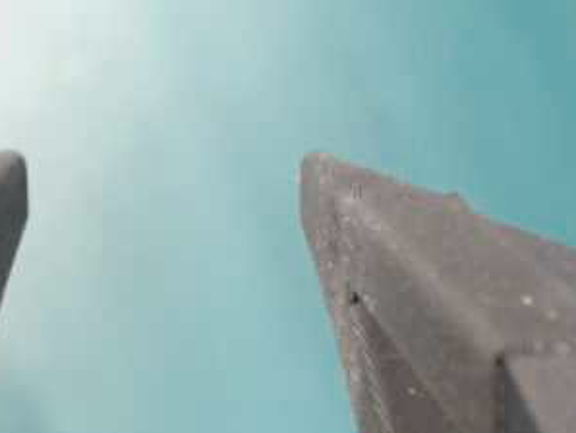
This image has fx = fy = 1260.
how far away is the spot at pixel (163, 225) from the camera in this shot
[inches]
20.1in
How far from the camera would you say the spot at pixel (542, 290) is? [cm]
9.5cm
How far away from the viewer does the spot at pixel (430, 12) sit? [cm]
62.0cm
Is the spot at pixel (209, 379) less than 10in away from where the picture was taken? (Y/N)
N
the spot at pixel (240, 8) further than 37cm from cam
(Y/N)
Y
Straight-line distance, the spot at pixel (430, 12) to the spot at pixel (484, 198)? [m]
0.112m
